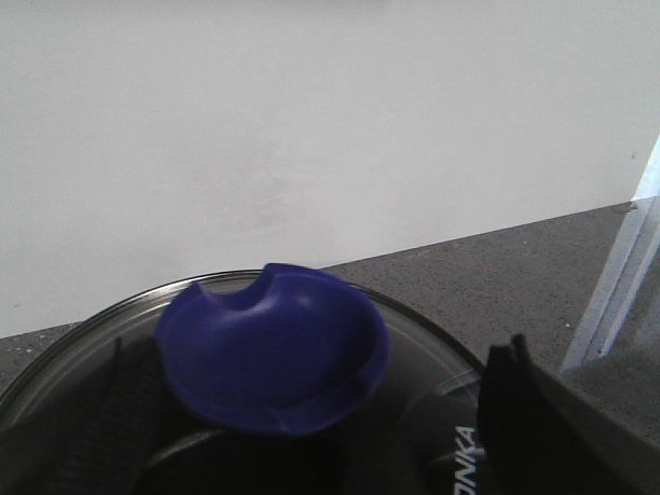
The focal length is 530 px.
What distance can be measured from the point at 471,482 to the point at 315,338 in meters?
0.065

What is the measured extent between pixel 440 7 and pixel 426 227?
201 mm

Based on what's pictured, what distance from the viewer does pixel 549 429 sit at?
83 millimetres

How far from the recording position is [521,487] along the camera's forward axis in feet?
0.291

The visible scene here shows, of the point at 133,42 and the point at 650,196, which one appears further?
the point at 650,196

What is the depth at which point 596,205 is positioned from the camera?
622 mm

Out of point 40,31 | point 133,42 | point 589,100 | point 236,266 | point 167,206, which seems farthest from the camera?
point 589,100

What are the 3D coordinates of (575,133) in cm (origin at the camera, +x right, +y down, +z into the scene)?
(24.7, -11.5, 53.7)

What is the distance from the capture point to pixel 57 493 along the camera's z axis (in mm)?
71

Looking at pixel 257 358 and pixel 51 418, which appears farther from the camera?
pixel 257 358

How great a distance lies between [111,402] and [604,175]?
0.621 metres

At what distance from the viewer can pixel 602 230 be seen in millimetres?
589

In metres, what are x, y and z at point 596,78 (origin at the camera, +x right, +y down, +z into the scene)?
(0.254, -0.161, 0.506)

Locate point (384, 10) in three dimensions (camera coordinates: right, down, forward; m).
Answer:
(0.040, -0.176, 0.391)

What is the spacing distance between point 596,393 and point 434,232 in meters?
0.202

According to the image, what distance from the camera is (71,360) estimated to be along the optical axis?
0.190 m

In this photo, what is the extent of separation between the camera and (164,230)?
0.398m

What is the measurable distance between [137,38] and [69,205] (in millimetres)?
120

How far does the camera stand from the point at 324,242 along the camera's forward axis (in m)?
0.470

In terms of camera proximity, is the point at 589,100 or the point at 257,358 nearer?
the point at 257,358

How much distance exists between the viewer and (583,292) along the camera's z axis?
49.5cm

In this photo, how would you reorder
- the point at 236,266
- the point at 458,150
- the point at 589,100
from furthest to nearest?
the point at 589,100
the point at 458,150
the point at 236,266

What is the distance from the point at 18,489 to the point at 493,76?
1.536ft
